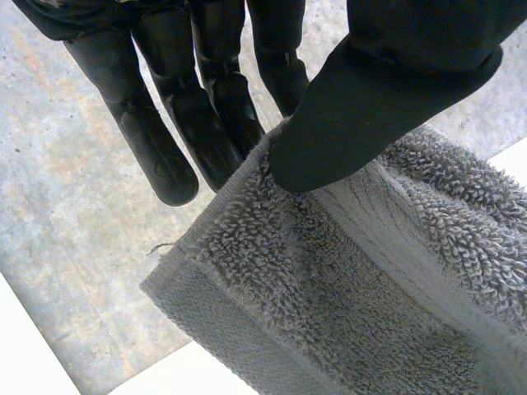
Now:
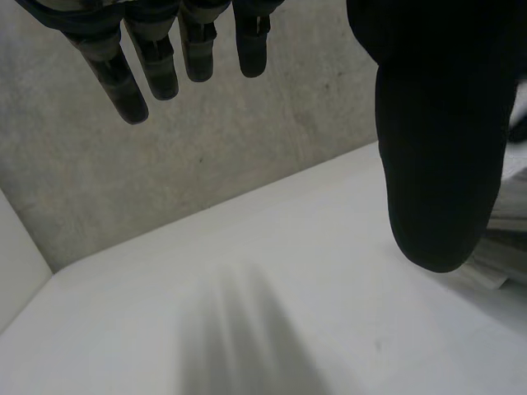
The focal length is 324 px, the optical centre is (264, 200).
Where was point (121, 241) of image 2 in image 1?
[159, 359]
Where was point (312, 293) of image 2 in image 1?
out of view
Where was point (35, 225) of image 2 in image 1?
[70, 356]
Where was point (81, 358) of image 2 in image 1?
out of view
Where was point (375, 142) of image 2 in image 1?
hidden
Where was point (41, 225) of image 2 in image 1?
[76, 354]
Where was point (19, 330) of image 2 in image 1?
out of view
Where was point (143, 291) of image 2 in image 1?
out of view
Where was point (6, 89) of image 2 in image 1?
[39, 223]
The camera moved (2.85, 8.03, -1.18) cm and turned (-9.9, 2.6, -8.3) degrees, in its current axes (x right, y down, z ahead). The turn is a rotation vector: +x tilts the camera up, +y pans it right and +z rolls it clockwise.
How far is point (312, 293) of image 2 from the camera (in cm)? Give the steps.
Same point in image 1: out of view, so can't triangulate
Depth by eye ≈ 31.1 cm
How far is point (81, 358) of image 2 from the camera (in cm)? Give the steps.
Same point in image 1: out of view, so can't triangulate
Depth by eye ≈ 33.2 cm
